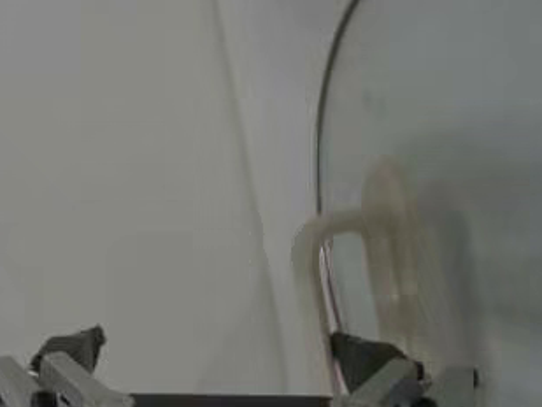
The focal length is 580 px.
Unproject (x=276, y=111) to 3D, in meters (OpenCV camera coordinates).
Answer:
(0.003, -0.071, 0.447)

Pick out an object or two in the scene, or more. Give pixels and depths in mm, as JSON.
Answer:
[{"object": "handle", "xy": [377, 253], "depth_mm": 322}]

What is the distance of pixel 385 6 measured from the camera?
0.28 meters

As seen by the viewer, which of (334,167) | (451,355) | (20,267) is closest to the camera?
(451,355)

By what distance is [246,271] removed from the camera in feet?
1.83

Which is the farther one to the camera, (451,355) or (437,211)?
(451,355)

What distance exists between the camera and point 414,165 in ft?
0.92

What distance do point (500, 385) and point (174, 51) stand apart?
414 mm

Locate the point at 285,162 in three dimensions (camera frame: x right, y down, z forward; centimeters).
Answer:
(0.9, -3.2, 45.4)

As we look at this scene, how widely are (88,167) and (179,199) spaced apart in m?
0.09

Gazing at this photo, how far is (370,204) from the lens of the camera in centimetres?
32.8

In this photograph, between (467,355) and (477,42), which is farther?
(467,355)

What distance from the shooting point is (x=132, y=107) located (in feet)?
1.77

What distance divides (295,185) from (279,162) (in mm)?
30

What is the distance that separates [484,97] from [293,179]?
0.738ft

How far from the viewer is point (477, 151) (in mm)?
236

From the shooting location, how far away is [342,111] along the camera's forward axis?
1.107 feet

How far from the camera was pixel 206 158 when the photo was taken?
21.75 inches
